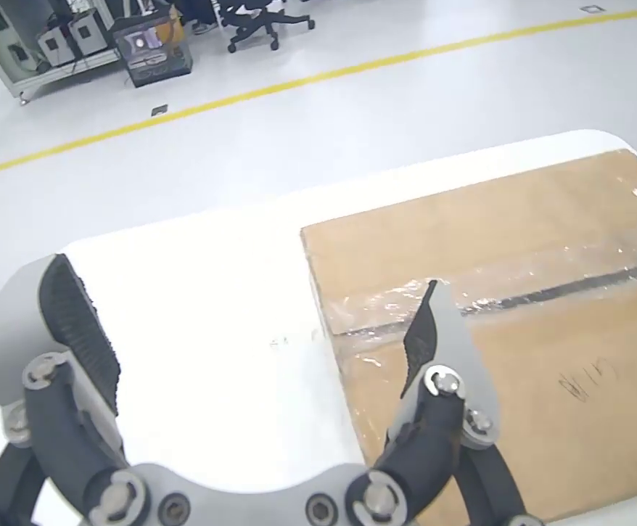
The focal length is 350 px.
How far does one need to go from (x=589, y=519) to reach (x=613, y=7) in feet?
10.69

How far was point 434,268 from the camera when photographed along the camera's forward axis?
0.946ft

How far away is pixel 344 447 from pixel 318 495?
332mm

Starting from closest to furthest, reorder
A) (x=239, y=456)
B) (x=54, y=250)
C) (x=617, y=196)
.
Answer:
1. (x=617, y=196)
2. (x=239, y=456)
3. (x=54, y=250)

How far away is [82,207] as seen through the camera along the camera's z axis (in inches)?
63.85

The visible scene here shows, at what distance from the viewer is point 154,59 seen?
236.5 centimetres

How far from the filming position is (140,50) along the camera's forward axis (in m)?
2.31

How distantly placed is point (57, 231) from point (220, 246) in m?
1.53

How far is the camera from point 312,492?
6.1 cm

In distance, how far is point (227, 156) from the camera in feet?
5.78

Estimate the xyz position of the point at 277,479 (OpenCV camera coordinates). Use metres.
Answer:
(-0.040, 0.220, 0.343)

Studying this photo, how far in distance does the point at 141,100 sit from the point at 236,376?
2.57 metres

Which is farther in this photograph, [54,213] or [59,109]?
[59,109]

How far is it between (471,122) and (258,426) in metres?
1.75

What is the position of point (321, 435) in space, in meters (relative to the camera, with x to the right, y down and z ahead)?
(0.003, 0.182, 0.368)

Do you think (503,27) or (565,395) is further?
(503,27)

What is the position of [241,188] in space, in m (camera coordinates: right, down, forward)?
(-0.353, -0.346, 1.590)

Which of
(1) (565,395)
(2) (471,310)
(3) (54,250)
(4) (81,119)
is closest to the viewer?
(1) (565,395)

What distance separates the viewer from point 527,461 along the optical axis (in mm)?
203

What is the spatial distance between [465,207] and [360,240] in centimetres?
9.5

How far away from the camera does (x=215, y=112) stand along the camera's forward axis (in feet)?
6.77

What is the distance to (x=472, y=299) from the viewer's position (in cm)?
26.8

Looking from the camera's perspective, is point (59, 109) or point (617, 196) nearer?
point (617, 196)
